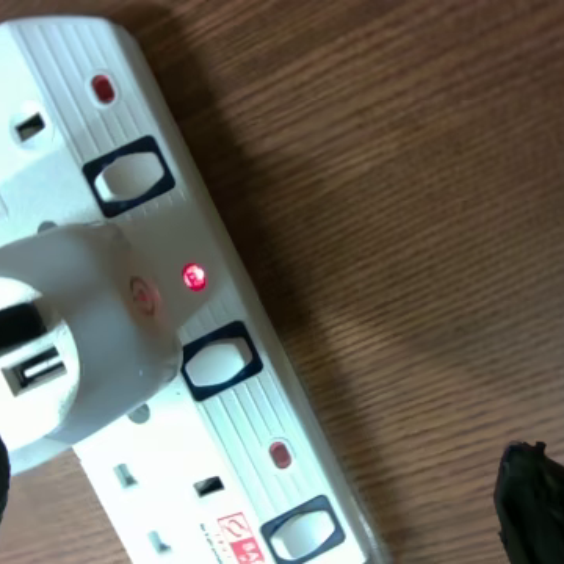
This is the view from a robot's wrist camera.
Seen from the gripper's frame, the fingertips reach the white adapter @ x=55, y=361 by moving 0.041 meters left, 0.013 meters up and 0.016 meters forward.
